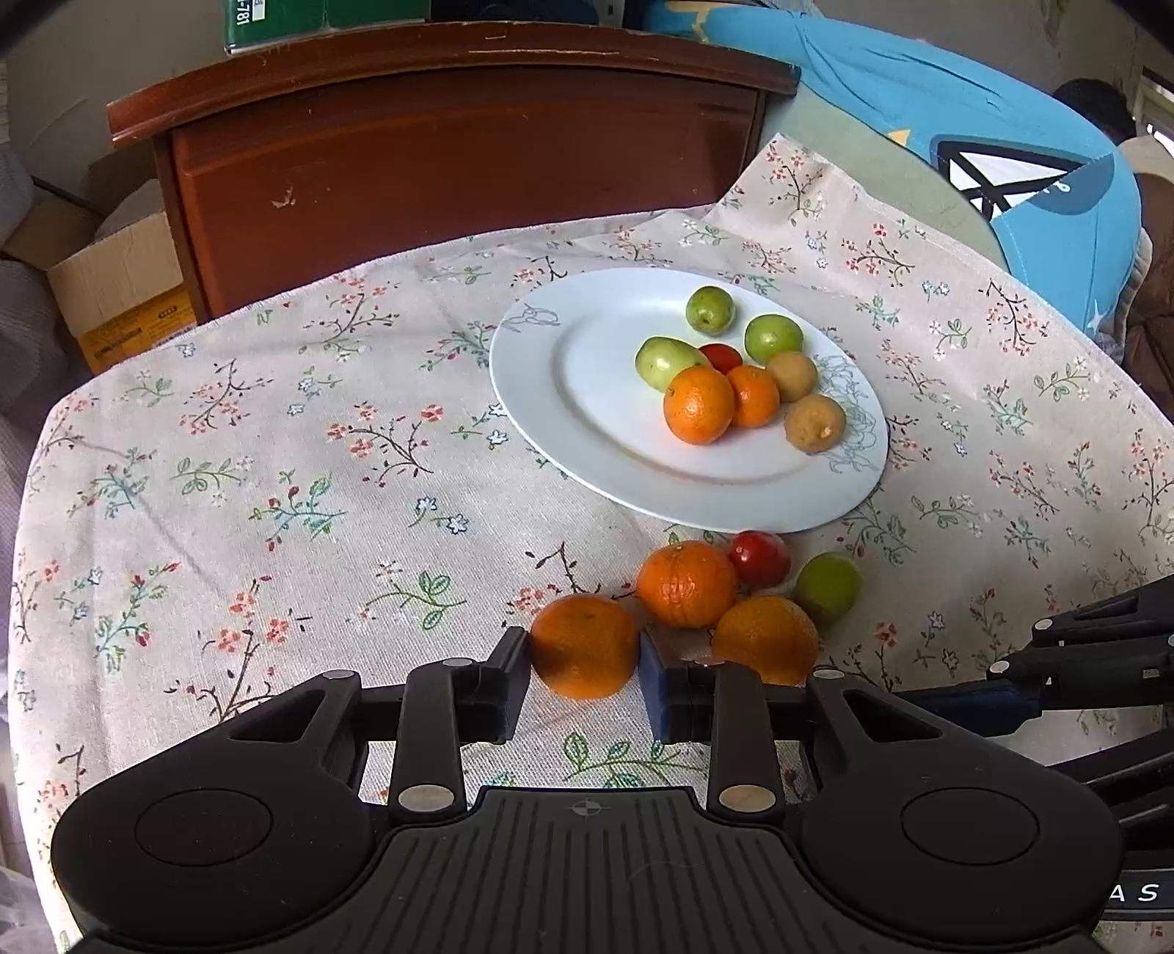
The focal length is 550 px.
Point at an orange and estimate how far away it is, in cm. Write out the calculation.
Location: (585, 647)
Endpoints: (584, 594), (584, 698)
Size in the image = 698 - 594 = 104 px
Physical size: about 2.9 cm
Distance = focal length * physical size / size in the image = 550 * 2.9 / 104 = 15.3 cm
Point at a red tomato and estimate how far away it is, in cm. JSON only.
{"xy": [760, 558], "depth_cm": 18.4}
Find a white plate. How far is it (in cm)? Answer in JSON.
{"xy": [569, 385], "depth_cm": 25.6}
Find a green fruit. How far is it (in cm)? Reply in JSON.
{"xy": [772, 336], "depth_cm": 27.2}
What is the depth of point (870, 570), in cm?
21.1
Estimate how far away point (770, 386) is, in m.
0.240
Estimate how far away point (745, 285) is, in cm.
34.5
